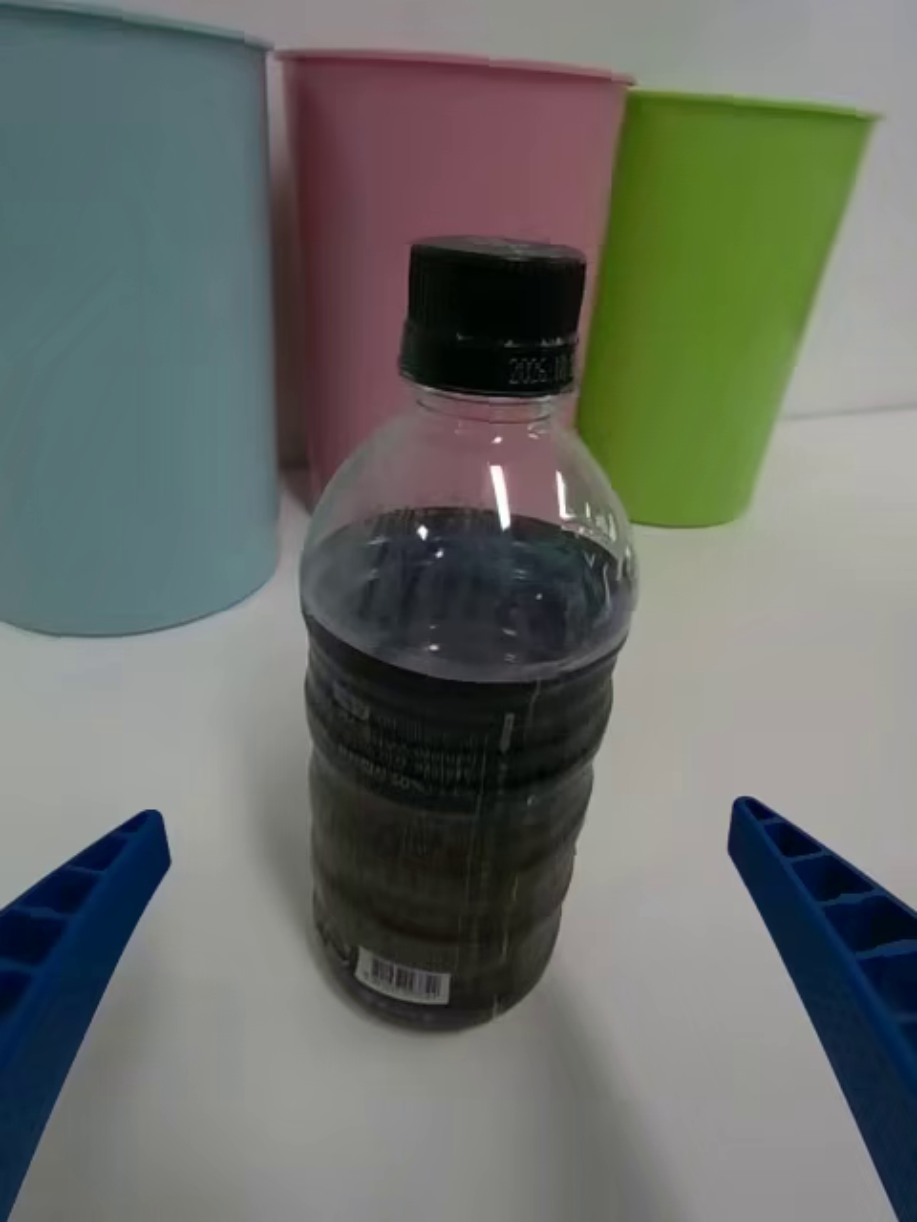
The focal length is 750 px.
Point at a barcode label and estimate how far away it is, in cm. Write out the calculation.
Position in the image: (405, 980)
Edges: (356, 967), (449, 994)
Size in the image = √((449 - 356)² + (994 - 967)²) = 97 px
Actual size ≈ 2.4 cm
Distance = focal length × actual size / size in the image = 750 × 2.4 / 97 = 18.6 cm
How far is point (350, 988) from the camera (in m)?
0.193
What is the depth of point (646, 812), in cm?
26.7
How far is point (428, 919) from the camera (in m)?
0.166
